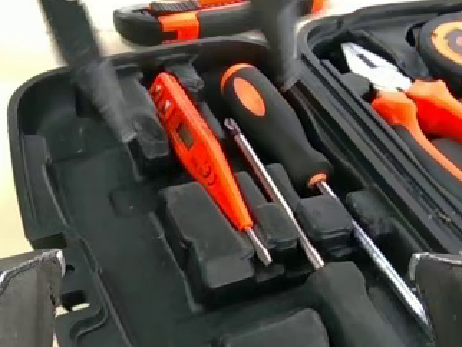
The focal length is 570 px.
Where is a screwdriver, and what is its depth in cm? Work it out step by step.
Pixel: (194, 141)
Edge pixels: (196, 179), (226, 162)
Span in the image = √((226 − 196)² + (179 − 162)²) = 34 px
True span ≈ 1.5 cm
Distance from the camera = focal length × true span ÷ span in the image = 570 × 1.5 ÷ 34 = 25.1 cm
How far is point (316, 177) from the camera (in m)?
0.246
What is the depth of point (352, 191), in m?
0.243
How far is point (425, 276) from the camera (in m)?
0.101
